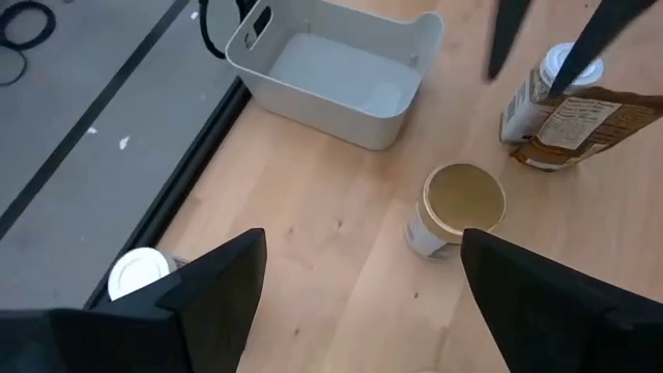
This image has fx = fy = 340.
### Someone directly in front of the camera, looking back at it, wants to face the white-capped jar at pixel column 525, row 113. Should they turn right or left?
left

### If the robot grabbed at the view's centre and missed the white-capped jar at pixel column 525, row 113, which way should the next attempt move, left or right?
right

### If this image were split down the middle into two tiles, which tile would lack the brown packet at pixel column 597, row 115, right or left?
left

